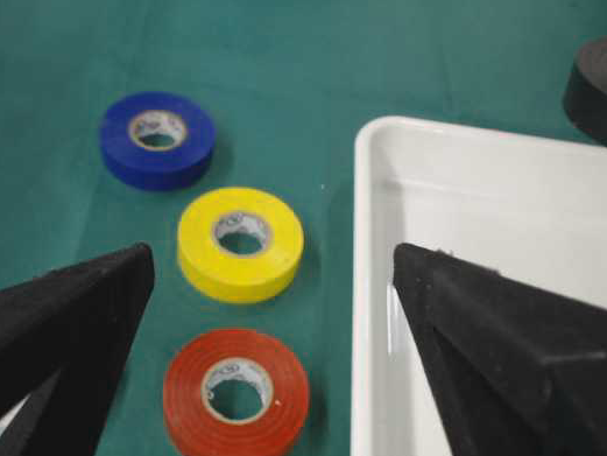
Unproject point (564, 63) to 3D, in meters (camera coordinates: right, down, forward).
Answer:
(0.224, -0.141, 0.651)

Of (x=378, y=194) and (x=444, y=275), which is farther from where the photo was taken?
(x=378, y=194)

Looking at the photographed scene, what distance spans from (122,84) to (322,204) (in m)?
0.172

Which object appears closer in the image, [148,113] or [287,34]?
[148,113]

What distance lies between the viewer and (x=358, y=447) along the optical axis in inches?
13.81

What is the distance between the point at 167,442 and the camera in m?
0.374

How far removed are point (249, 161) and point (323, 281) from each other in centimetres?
10.7

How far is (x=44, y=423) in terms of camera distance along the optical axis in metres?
0.120

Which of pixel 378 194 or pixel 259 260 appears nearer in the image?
pixel 259 260

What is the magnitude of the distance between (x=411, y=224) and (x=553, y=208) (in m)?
0.107

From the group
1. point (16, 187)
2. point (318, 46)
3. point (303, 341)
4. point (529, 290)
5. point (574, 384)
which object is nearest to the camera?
point (574, 384)

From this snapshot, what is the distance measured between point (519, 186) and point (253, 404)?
0.245 metres

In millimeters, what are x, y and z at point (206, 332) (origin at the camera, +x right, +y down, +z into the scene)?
(-52, 56, 403)

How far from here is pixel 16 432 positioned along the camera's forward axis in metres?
0.119

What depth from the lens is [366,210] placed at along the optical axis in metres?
0.440

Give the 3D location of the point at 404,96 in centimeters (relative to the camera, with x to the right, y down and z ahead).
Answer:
(7.8, -10.2, 58.6)

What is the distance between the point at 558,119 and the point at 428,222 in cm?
17.5

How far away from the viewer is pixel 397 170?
513 mm

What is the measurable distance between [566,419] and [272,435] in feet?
0.991

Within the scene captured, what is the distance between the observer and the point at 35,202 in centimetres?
45.8

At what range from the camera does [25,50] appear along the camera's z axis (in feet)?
1.792

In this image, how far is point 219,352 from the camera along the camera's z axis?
0.396 metres

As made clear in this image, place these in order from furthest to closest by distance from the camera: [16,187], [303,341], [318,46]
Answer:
1. [318,46]
2. [16,187]
3. [303,341]
